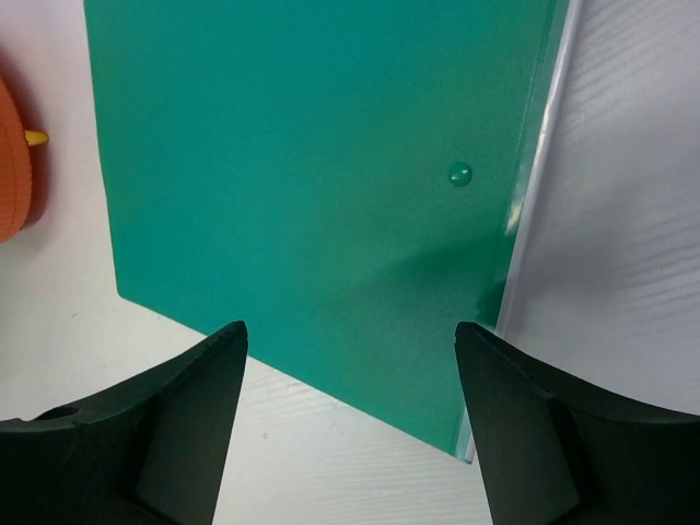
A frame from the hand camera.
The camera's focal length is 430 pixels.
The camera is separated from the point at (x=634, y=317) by 6 inches.
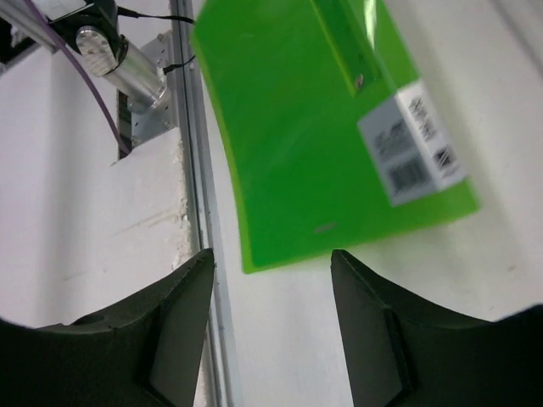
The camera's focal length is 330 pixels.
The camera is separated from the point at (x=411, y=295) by 4 inches.
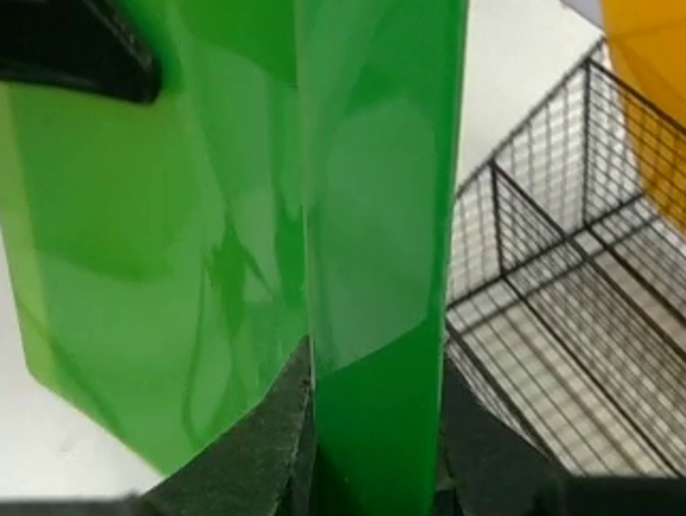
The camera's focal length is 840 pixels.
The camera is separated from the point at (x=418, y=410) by 4 inches.
